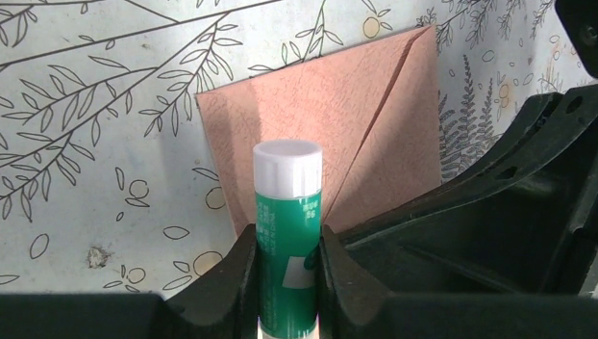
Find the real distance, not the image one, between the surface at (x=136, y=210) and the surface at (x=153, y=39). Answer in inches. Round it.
2 inches.

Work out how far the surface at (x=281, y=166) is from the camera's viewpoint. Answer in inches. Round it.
4 inches.

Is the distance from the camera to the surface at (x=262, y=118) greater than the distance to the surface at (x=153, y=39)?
Yep.

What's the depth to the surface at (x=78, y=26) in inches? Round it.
4 inches.

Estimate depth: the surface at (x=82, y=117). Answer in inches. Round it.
4 inches.

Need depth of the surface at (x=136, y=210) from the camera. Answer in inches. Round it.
5 inches.

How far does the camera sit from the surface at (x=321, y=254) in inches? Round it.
5 inches.

